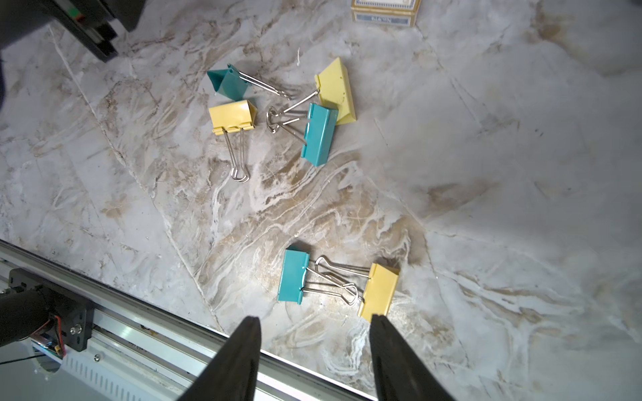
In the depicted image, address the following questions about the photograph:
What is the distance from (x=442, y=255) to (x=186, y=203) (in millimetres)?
293

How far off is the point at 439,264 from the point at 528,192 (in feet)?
0.292

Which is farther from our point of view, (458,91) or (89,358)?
(89,358)

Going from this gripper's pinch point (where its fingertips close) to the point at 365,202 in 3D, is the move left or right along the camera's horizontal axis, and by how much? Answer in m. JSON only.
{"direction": "right", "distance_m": 0.048}

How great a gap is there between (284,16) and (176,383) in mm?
438

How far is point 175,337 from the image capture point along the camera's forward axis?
0.958 ft

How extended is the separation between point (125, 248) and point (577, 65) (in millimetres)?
520

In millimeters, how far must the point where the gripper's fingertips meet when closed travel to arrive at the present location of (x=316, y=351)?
173

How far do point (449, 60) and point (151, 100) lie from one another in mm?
355

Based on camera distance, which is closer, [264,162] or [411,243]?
[411,243]

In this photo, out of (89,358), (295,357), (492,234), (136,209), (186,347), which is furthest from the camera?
(89,358)

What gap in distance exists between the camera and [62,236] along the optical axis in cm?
35.7

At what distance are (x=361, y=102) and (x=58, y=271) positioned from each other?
527 millimetres

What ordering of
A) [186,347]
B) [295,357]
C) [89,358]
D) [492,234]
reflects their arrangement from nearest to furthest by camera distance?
[492,234] → [295,357] → [186,347] → [89,358]

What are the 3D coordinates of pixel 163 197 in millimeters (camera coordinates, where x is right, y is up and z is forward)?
(-202, 2, 296)

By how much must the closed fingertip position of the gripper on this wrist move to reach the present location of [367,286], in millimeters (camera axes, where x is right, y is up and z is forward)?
(48, -26, 116)

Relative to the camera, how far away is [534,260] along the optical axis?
7.23 inches

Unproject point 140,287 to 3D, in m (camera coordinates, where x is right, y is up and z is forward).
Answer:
(-0.243, -0.113, 0.309)

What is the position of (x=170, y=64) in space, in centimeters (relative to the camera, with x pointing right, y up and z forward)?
(-19.0, 16.3, 29.1)

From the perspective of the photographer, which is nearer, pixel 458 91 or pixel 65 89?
pixel 458 91

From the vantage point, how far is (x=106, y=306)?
1.085ft

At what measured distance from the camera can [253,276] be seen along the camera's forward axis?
25.8 cm

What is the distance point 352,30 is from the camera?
0.225 m

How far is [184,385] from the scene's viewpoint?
0.288m

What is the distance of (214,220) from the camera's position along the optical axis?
0.896 feet

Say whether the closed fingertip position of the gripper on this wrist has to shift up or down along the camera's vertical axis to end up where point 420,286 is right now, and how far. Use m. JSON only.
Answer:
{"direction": "down", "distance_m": 0.025}

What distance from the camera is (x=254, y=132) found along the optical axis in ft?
0.843
